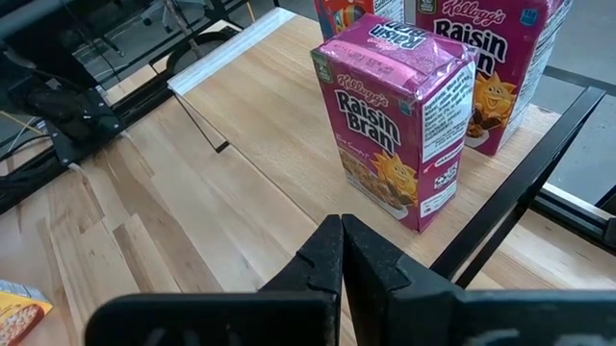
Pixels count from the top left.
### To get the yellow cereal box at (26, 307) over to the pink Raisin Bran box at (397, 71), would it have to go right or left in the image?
right

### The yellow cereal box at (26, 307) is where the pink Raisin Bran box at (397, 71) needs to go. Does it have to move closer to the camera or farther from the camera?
farther

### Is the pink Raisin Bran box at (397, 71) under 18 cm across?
yes

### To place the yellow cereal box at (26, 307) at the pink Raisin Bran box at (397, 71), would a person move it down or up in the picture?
up

